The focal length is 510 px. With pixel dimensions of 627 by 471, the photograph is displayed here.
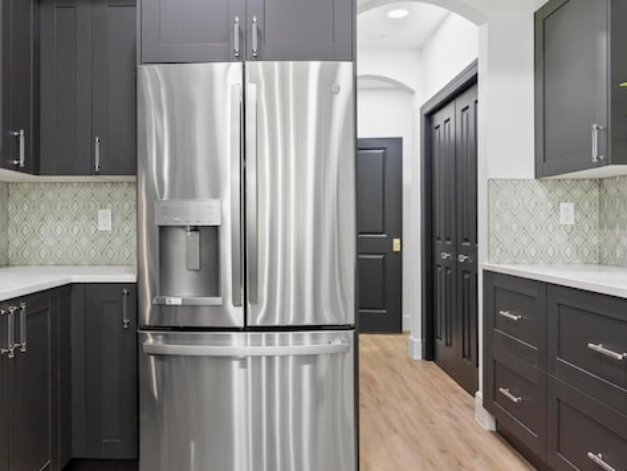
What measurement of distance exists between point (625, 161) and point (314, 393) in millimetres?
1687

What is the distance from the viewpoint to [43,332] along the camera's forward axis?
6.81 ft

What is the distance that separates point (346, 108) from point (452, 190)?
2.06 meters

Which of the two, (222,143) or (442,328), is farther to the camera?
(442,328)

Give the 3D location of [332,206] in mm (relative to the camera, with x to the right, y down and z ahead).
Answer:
(77, -127, 2224)

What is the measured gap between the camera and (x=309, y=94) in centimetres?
220

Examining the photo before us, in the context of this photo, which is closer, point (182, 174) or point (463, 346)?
point (182, 174)

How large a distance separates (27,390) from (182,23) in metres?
1.67

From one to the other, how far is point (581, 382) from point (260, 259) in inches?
53.5

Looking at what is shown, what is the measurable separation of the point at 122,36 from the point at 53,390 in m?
1.76

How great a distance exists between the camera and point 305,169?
7.23 ft

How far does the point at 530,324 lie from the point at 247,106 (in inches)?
65.4

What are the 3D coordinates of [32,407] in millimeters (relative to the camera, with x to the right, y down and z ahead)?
(-1132, 694, 2008)

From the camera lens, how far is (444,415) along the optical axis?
330 centimetres

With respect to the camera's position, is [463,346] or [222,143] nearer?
[222,143]

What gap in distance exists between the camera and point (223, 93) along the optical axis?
218 cm

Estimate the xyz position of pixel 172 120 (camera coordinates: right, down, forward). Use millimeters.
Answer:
(-609, -500, 2168)

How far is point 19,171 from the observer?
2.34m

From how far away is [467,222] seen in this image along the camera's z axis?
12.3 ft

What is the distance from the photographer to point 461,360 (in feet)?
12.7

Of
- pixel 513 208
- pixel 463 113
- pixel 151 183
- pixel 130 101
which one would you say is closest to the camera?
pixel 151 183

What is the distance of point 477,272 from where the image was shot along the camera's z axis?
3486mm

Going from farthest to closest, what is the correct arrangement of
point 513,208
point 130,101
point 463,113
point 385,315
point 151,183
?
point 385,315
point 463,113
point 513,208
point 130,101
point 151,183
